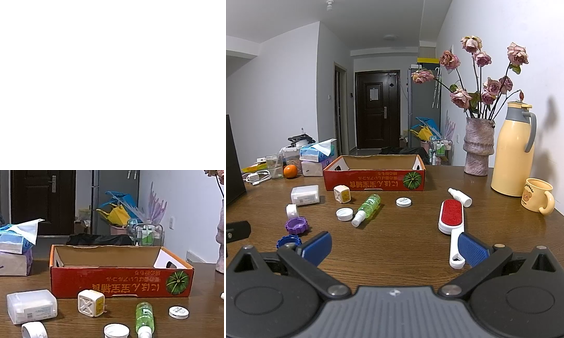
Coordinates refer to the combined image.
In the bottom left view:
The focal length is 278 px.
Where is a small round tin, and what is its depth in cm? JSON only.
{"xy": [178, 312], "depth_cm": 53.0}
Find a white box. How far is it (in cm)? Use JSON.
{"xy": [32, 306], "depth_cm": 48.5}
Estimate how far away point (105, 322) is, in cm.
51.0
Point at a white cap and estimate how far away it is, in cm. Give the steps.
Position in the image: (116, 333)
Edges: (104, 333), (129, 333)
Size in pixels = 129 − 104 = 25 px
Actual size ≈ 4.1 cm
Depth = focal length × actual size ÷ size in pixels = 278 × 4.1 ÷ 25 = 45.6 cm
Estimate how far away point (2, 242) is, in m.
0.701
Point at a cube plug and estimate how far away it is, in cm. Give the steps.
Position in the image: (91, 302)
Edges: (91, 289), (91, 317)
Size in pixels = 317 − 289 = 28 px
Actual size ≈ 5.1 cm
Depth = focal length × actual size ÷ size in pixels = 278 × 5.1 ÷ 28 = 50.6 cm
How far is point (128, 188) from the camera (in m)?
3.148
